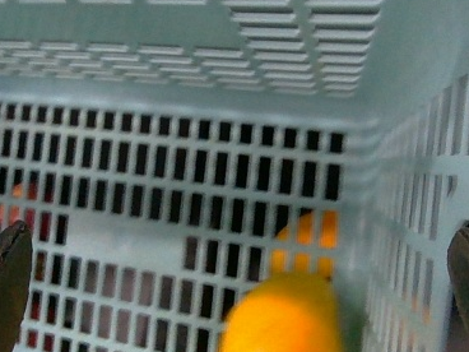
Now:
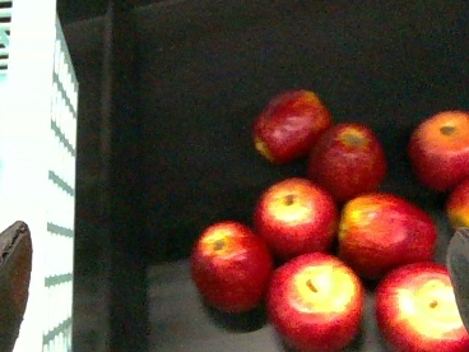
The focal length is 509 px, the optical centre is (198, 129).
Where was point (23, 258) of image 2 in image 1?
on the gripper
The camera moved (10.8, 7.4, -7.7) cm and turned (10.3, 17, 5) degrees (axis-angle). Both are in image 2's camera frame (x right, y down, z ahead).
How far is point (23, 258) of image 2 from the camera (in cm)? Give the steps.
Same point in image 1: it moves with the camera, so can't triangulate
Depth: about 9.5 cm
